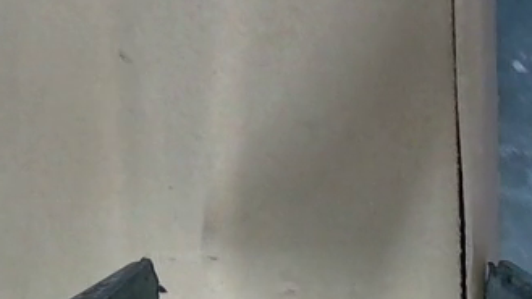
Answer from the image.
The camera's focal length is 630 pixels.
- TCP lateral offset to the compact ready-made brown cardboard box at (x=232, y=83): 20 millimetres left
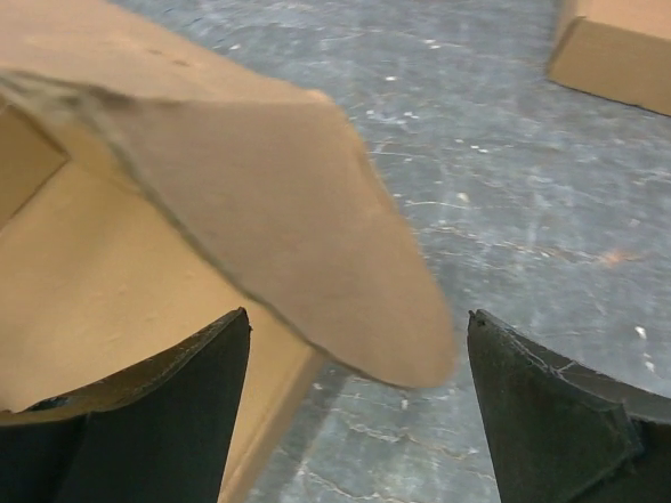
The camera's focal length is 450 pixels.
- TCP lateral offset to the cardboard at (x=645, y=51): 214 millimetres right
